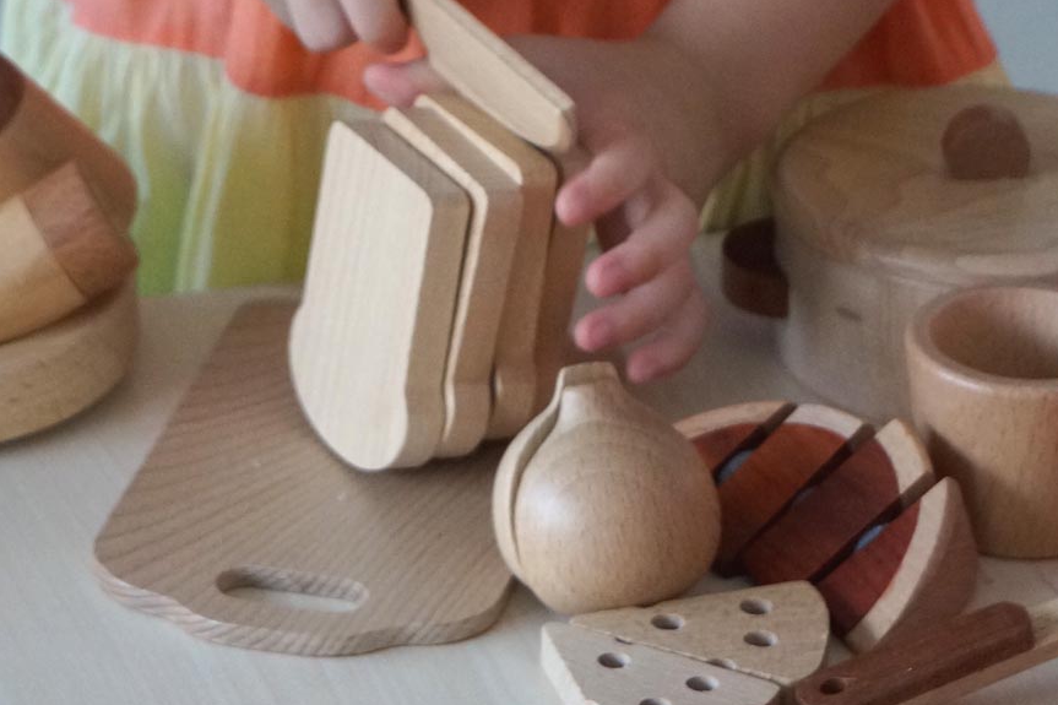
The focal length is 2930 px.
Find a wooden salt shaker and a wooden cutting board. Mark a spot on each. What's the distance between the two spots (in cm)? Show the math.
Wooden salt shaker: pixel (0, 274), depth ~ 69.4 cm
Wooden cutting board: pixel (297, 521), depth ~ 67.4 cm
Gap in the image plane ~ 9.2 cm
Depth gap = 69.4 - 67.4 = 2.0 cm
Straight-line distance = sqrt(gap in the image plane**2 + depth gap**2) = sqrt(9.2**2 + 2.0**2) = 9.4 cm
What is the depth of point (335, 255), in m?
0.69
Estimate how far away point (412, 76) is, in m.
0.72
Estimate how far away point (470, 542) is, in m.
0.66
